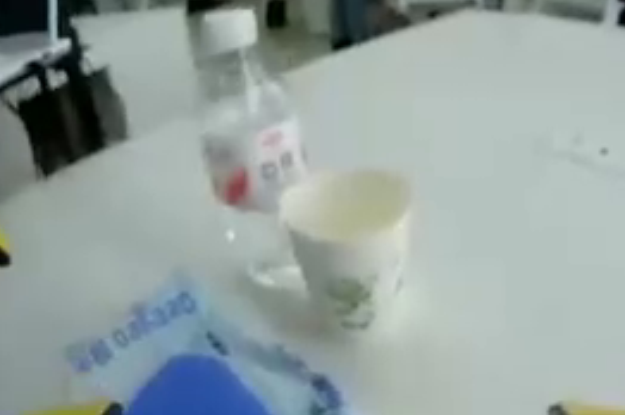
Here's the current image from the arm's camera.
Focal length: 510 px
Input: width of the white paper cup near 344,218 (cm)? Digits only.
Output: 5.5
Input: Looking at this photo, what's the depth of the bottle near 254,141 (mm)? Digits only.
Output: 284
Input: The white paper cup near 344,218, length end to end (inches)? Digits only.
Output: 3.4
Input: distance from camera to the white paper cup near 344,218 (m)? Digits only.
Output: 0.271
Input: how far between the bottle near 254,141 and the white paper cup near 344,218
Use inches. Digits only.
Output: 2.6
